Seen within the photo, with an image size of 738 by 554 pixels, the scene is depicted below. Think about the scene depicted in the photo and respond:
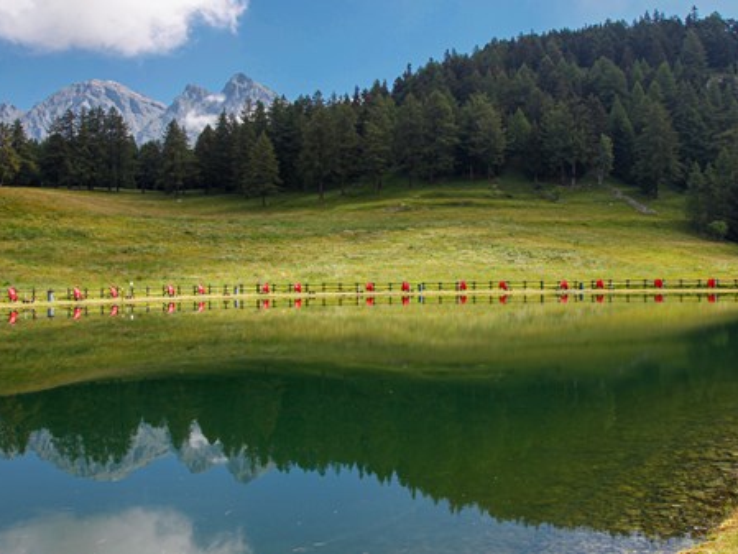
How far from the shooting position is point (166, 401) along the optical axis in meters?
24.4

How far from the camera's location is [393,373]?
97.0 feet

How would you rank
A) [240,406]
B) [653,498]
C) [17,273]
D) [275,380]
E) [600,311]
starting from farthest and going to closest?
[17,273], [600,311], [275,380], [240,406], [653,498]

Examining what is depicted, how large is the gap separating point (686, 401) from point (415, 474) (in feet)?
37.4

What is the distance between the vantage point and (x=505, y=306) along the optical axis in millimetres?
58046

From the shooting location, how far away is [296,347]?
1436 inches

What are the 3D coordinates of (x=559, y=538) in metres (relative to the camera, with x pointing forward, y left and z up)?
(12.58, -3.34, -4.58)

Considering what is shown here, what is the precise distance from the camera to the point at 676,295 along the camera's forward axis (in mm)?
68887

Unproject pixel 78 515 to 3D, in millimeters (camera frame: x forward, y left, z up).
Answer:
(14419, 5800, -4754)

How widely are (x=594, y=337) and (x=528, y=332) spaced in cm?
395

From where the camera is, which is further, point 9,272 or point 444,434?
point 9,272

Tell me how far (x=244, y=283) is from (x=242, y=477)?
59.5 metres

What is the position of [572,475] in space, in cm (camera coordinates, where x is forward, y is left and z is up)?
(1573, -446, -436)

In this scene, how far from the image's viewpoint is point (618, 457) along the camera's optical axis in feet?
55.5

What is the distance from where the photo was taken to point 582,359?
107 ft

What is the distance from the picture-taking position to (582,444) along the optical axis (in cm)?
1823

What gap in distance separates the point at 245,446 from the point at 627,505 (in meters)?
9.94

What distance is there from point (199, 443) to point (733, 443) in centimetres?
1386

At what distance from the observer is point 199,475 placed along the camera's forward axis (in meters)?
17.0

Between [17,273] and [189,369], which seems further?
[17,273]

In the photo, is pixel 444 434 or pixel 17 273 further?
pixel 17 273

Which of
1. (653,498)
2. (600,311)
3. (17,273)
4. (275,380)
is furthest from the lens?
(17,273)

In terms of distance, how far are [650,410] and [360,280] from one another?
56884 mm
